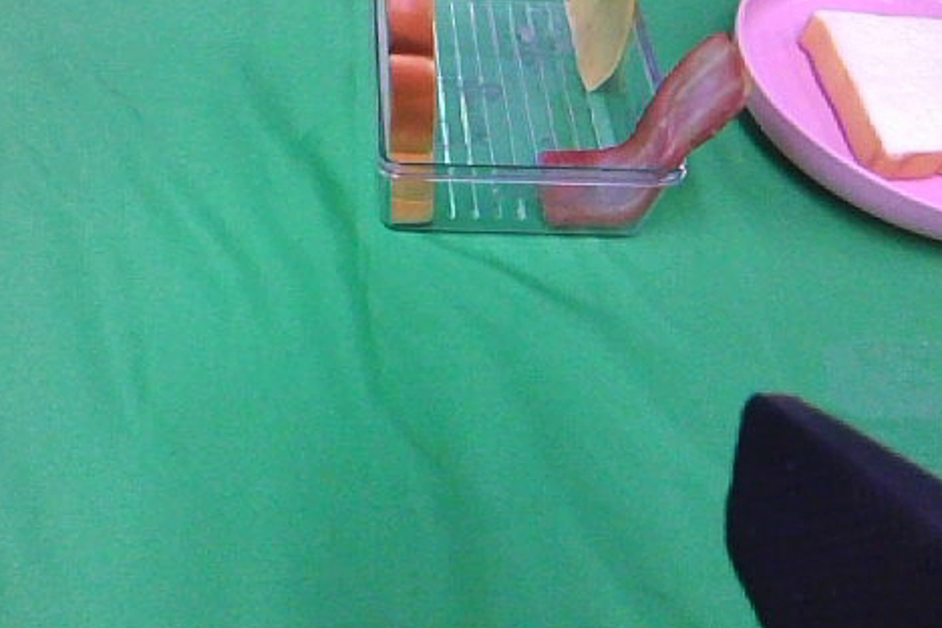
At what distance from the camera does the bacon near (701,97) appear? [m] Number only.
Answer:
0.418
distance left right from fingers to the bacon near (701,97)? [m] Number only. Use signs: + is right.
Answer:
0.159
